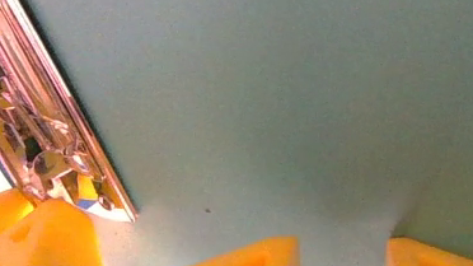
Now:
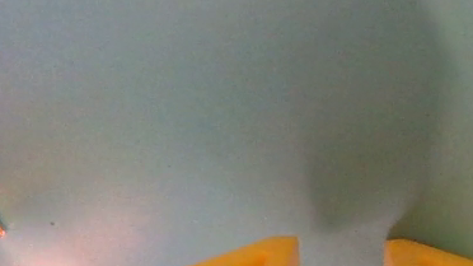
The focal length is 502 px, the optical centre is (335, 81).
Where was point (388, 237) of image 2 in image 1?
moved
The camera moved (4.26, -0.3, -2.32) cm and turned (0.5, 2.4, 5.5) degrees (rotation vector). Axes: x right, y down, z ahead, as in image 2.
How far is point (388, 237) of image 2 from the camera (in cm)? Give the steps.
In image 1: it moved, so can't triangulate
Depth ≈ 8.9 cm
